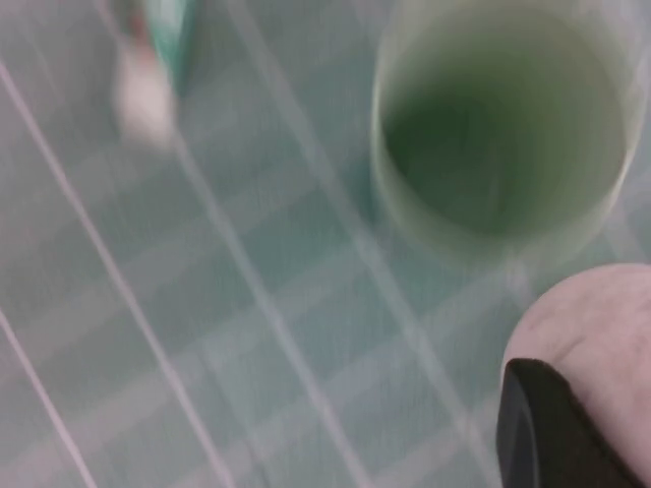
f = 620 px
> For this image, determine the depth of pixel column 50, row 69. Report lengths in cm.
28.5
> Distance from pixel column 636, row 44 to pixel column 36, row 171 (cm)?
28.9
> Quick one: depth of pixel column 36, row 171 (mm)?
282
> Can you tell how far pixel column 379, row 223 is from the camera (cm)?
28.7
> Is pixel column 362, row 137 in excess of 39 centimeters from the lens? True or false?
false
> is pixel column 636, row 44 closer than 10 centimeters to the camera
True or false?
false
